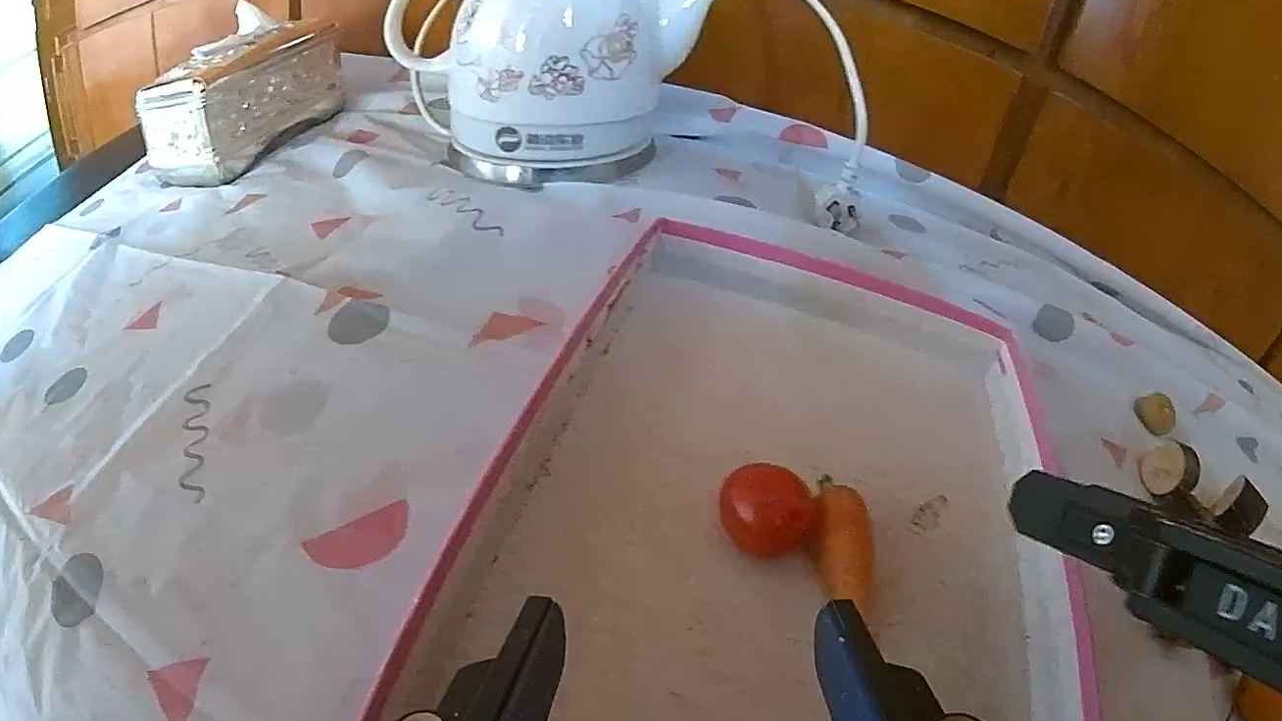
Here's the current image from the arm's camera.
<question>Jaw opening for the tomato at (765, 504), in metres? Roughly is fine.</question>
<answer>About 0.03 m.</answer>
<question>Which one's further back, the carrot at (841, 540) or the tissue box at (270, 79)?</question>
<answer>The tissue box.</answer>
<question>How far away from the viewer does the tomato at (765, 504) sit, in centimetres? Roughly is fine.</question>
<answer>About 18 cm.</answer>
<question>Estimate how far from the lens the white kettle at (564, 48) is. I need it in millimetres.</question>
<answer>About 289 mm.</answer>
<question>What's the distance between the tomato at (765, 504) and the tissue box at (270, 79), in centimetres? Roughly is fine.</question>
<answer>About 49 cm.</answer>
